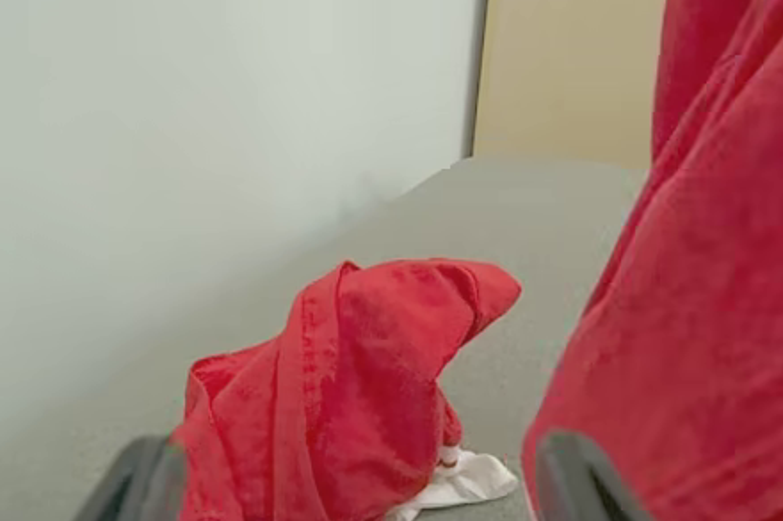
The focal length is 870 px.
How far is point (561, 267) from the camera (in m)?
0.790
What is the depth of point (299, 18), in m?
1.016
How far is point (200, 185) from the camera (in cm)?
91.0
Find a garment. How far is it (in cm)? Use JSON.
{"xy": [315, 427], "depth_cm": 41.1}
